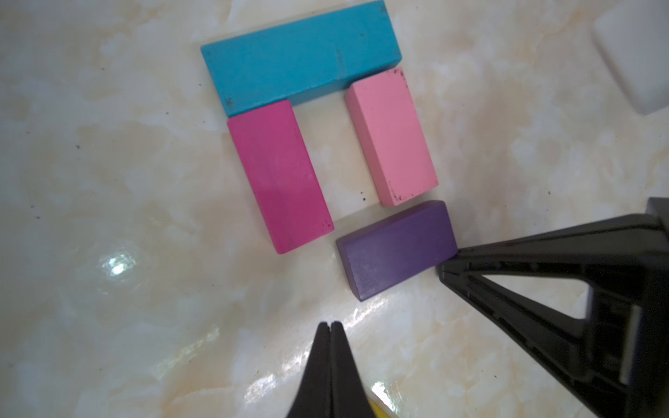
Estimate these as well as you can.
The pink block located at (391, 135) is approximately 3.2 cm in width.
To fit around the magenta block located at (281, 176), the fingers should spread 2.8 cm.
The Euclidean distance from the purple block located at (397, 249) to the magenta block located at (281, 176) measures 6.6 cm.
